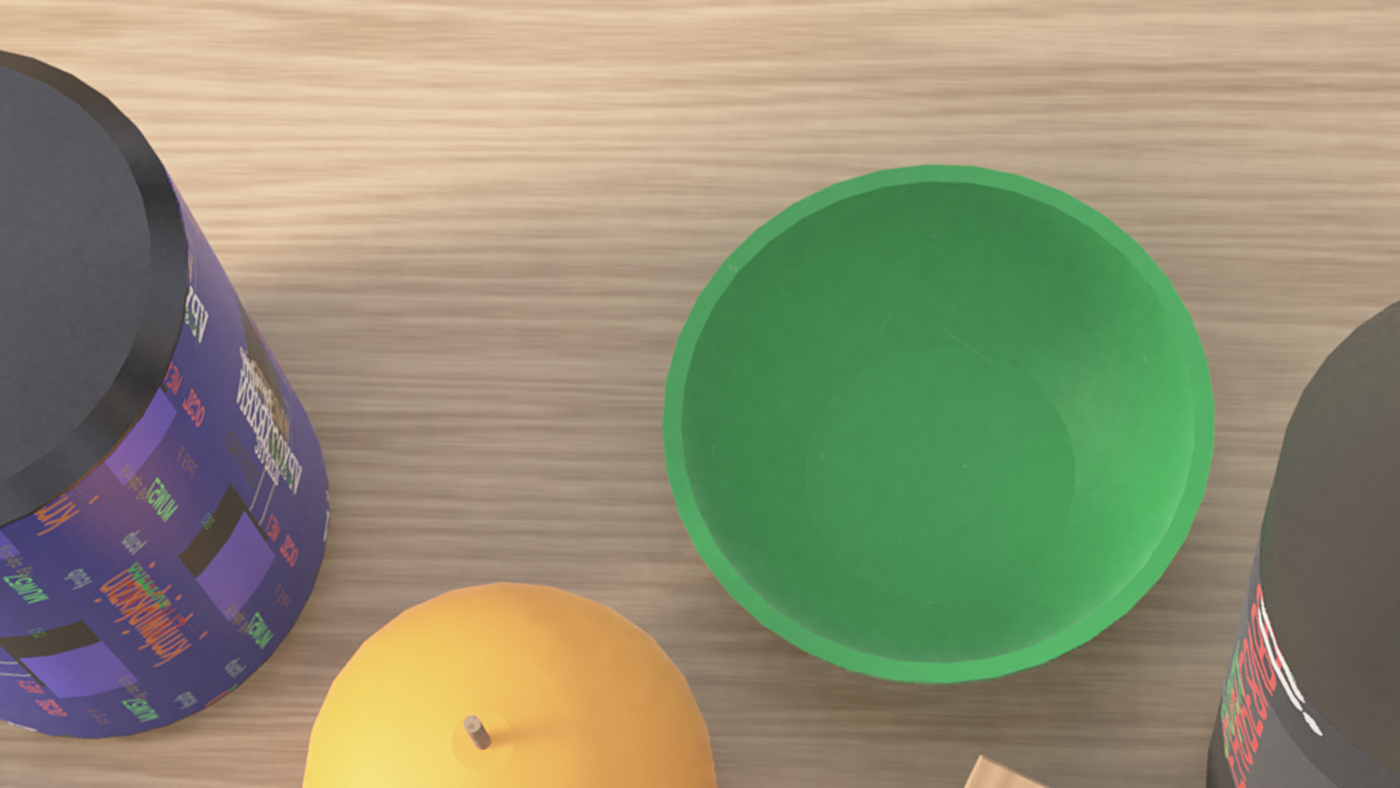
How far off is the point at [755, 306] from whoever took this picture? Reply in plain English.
The camera is separated from the point at [755, 306] by 53.0 cm.
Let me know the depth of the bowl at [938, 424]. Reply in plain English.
The depth of the bowl at [938, 424] is 53.8 cm.
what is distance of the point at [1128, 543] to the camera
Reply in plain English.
The camera is separated from the point at [1128, 543] by 51.7 cm.
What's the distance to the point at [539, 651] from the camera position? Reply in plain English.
From the lens, the point at [539, 651] is about 47.8 cm away.
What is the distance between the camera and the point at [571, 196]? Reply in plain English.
Looking through the camera, the point at [571, 196] is about 56.2 cm away.
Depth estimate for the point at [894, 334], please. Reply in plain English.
As far as I can tell, the point at [894, 334] is 54.2 cm from the camera.
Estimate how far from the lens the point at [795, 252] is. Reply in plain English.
As far as I can tell, the point at [795, 252] is 52.9 cm from the camera.
